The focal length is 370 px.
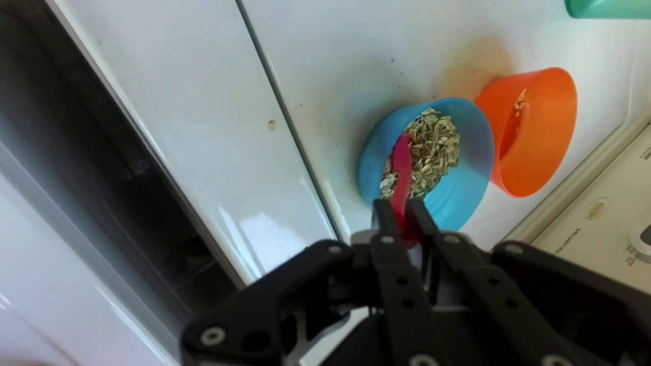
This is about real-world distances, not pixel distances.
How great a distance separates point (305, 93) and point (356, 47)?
0.051 meters

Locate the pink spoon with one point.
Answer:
(403, 170)

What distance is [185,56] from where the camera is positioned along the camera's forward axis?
0.209 m

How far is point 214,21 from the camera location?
21.2cm

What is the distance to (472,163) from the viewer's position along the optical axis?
32.0 centimetres

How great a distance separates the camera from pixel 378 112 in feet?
0.962

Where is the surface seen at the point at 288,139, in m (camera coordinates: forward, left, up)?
(0.260, 0.028, 0.031)

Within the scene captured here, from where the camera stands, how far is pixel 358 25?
26.1 centimetres

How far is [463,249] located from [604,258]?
449mm

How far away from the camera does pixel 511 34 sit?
13.72 inches

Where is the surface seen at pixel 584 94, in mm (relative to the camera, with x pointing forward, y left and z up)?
(466, -319, 112)

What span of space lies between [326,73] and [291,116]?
0.039 metres

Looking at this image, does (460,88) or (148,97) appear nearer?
(148,97)

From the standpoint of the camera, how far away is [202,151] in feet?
0.753

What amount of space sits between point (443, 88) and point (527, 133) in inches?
5.27

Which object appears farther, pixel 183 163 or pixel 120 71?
pixel 183 163

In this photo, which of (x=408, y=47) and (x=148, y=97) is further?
(x=408, y=47)

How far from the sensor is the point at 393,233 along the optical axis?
133 millimetres
